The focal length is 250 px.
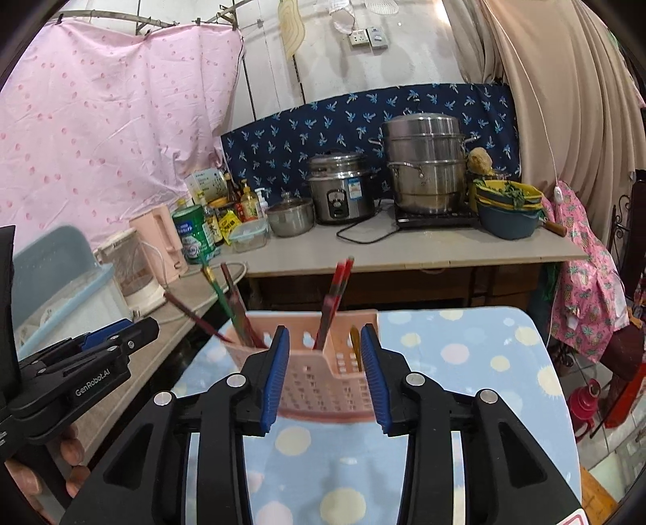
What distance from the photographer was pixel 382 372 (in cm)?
8.2

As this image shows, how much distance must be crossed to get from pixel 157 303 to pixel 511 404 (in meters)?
0.77

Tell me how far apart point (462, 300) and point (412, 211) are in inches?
13.61

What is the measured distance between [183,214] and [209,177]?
429 millimetres

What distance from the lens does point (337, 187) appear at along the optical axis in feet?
2.77

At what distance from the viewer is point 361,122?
938 millimetres

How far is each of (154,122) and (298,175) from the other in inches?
29.13

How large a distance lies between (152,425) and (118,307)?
0.50 m

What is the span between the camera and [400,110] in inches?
34.22

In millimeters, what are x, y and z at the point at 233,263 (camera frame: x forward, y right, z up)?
(720, -275, 23)

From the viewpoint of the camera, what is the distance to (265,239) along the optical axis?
876mm

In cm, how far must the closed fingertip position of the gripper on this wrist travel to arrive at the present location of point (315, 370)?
14.0

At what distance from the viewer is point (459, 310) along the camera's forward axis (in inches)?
17.33

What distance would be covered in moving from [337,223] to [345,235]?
0.12 meters

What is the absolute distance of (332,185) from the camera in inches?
33.30

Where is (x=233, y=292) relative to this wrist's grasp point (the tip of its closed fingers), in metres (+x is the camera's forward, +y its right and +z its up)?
(0.187, -0.123, 0.008)

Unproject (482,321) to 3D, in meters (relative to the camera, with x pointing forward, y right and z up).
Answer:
(0.395, 0.294, -0.094)

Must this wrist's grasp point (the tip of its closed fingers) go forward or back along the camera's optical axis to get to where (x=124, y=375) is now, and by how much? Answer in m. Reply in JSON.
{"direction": "back", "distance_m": 0.034}

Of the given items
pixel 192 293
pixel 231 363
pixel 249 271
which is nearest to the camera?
pixel 231 363

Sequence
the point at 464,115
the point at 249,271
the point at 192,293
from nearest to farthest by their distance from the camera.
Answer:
1. the point at 192,293
2. the point at 249,271
3. the point at 464,115

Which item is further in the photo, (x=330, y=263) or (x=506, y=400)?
(x=330, y=263)

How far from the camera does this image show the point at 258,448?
0.898 feet

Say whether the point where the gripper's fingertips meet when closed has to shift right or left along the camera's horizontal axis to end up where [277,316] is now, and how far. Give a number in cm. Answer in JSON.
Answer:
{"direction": "left", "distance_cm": 6.1}

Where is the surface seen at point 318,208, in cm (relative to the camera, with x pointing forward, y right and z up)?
(92.6, -2.5, 23.8)

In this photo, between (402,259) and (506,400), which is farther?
(402,259)

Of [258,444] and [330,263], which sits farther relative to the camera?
[330,263]

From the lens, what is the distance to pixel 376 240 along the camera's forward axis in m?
0.73
